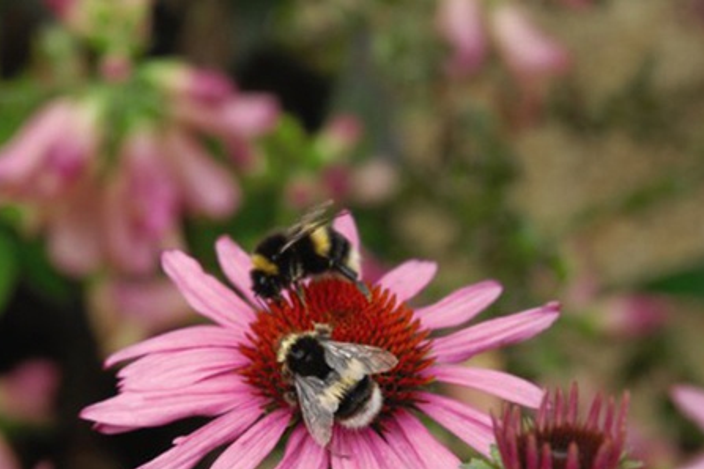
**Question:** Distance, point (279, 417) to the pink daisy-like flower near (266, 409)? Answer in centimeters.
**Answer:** 0.3 centimeters

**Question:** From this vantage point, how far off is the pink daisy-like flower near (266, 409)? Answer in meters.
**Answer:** 0.416 meters

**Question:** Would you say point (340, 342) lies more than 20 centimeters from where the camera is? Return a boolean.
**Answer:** true

